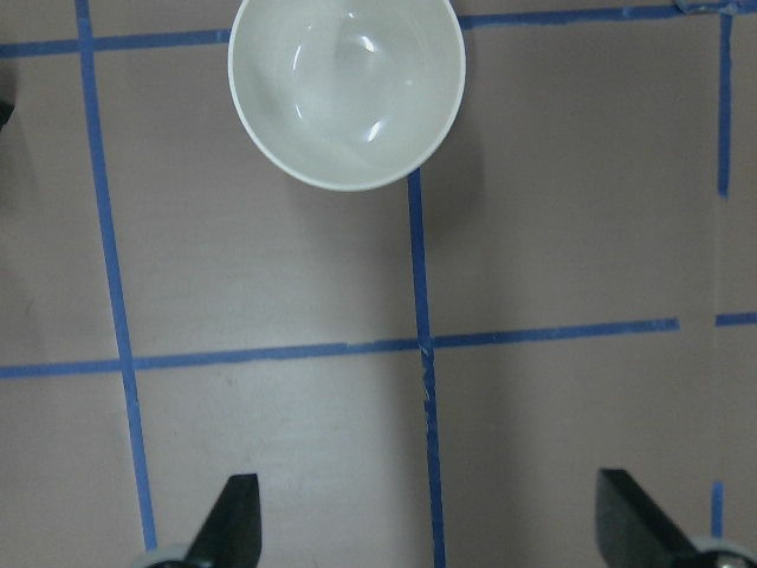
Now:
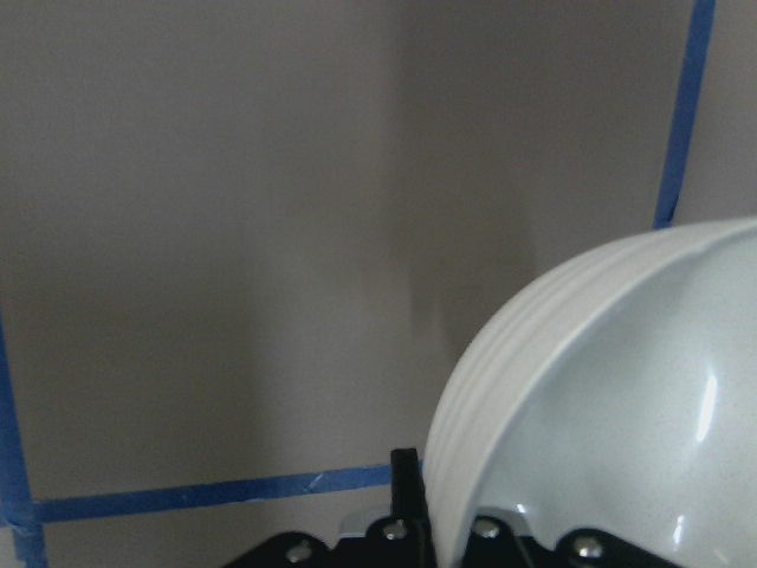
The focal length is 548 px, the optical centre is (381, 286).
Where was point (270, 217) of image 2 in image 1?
[531, 201]
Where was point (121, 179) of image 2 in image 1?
[472, 189]
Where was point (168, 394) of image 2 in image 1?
[486, 284]
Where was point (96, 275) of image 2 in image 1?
[461, 230]
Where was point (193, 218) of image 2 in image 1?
[499, 204]
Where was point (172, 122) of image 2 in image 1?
[492, 165]
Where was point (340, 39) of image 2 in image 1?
[559, 125]
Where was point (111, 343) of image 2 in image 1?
[465, 260]
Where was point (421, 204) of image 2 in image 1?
[598, 192]
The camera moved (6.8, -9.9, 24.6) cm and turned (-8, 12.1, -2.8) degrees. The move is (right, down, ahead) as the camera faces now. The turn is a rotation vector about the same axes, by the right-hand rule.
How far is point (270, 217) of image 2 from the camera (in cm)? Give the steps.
Same point in image 1: (531, 201)
Lens distortion: small
Without the rotation = (531, 201) rotated by (8, -12.1, 2.8) degrees = (420, 129)
Shift in x = 420 - 270 = 150 px
Pixels from centre = 420 - 381 = 39 px
Depth = (focal length * move right - pixels from centre * move ahead) / shift = (548 * 6.8 - 39 * 24.6) / 150 = (3726.4 - 959.4) / 150 = 2767 / 150 = 18.4 cm
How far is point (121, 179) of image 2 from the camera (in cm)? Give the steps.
Same point in image 1: (472, 189)
Lens distortion: small
Without the rotation = (472, 189) rotated by (8, -12.1, 2.8) degrees = (363, 111)
Shift in x = 363 - 121 = 242 px
Pixels from centre = 363 - 381 = -18 px
Depth = (focal length * move right - pixels from centre * move ahead) / shift = (548 * 6.8 - (-18) * 24.6) / 242 = (3726.4 - (-442.8)) / 242 = 4169.2 / 242 = 17.2 cm
